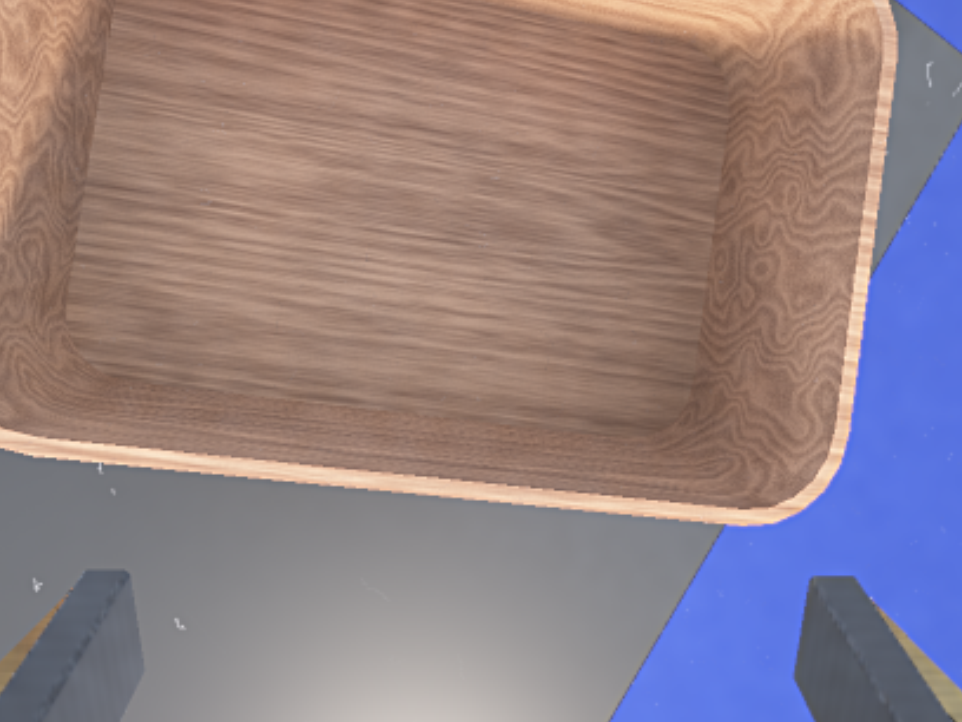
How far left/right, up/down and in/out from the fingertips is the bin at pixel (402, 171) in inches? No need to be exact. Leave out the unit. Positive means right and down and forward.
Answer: [-1, -1, 7]
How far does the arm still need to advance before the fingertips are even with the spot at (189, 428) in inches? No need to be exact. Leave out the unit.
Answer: 4
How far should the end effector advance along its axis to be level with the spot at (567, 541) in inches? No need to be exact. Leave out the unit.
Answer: 6
